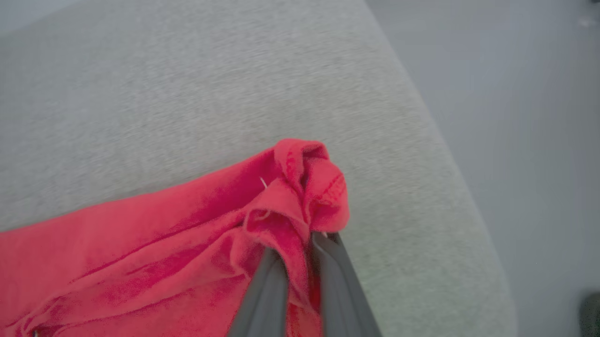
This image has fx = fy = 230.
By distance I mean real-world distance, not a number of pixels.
Query: Let me check the distance from point 114,317 to point 124,309.
Result: Approximately 0.011 metres
Query: How far away from the viewer does point 114,317 sit?
Result: Approximately 0.141 metres
Query: Estimate depth: point 124,309.
Result: Approximately 0.139 metres
